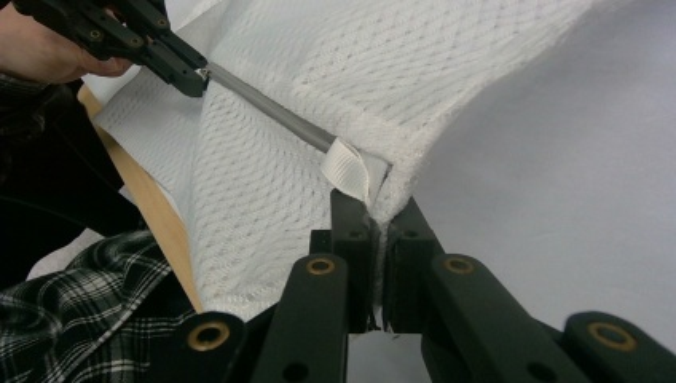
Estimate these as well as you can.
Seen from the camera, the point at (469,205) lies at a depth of 15 centimeters.
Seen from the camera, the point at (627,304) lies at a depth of 12 centimeters.
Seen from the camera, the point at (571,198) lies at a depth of 14 centimeters.
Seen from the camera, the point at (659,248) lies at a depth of 12 centimeters.
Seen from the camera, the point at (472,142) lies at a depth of 17 centimeters.
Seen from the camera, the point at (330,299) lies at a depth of 6 centimeters.
